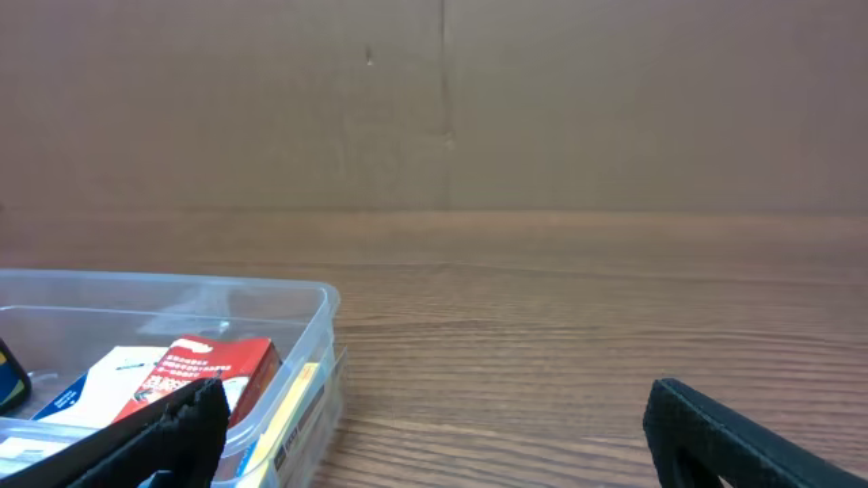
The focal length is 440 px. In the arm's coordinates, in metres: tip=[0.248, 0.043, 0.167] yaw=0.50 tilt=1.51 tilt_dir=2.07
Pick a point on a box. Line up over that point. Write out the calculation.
Box: at (73, 312)
Where the gripper would land: below the picture
Offset right in the picture ≈ -0.299 m
Offset up in the picture ≈ 0.216 m
Picture right, in the arm's axes = (cos(yaw), sin(yaw)) = (cos(0.50), sin(0.50)) = (0.878, 0.479)
Picture up, in the arm's axes = (-sin(yaw), cos(yaw)) = (-0.479, 0.878)
Move = offset right * picture right + offset up * picture up = -0.299 * (0.878, 0.479) + 0.216 * (-0.479, 0.878) = (-0.366, 0.046) m
Goal = tip + move = (0.248, 0.043) + (-0.366, 0.046) = (-0.118, 0.089) m
Distance to move = sqrt((-0.366)^2 + 0.046^2) = 0.369 m
Already lined up (within 0.02 m)? 0.369 >= 0.02, so no
